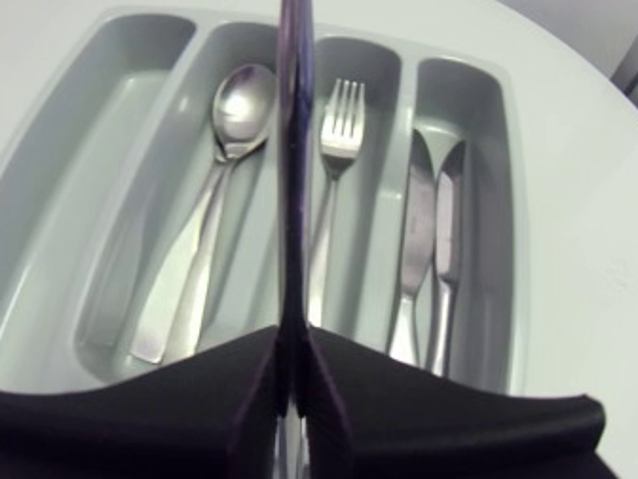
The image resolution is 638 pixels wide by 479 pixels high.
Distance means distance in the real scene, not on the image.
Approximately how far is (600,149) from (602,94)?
8.8 centimetres

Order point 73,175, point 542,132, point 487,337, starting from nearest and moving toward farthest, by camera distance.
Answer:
point 487,337 → point 73,175 → point 542,132

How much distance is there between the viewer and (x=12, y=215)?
0.666ft

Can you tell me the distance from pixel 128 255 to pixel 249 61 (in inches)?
5.91

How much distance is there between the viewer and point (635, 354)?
22.4 cm

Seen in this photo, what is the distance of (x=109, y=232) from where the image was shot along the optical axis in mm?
180

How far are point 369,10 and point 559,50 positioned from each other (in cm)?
20.5

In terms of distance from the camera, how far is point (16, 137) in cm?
19.9

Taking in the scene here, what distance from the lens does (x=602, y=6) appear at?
487mm

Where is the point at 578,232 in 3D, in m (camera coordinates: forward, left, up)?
(0.264, -0.182, 0.003)

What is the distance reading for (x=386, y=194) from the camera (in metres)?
0.231

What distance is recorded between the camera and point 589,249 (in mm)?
258

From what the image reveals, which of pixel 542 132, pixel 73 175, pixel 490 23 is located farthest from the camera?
pixel 490 23

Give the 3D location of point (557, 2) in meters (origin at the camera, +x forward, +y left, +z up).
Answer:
(0.499, -0.360, 0.344)

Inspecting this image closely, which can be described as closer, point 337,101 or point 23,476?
point 23,476

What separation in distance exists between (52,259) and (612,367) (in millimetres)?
352

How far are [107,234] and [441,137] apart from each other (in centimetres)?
22.0

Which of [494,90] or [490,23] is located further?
[490,23]

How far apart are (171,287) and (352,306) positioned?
95 mm

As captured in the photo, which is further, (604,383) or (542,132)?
(542,132)

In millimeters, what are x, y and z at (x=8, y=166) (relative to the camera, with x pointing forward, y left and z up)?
(193, 172, 39)

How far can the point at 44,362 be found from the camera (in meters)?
0.194

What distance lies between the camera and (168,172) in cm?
23.1
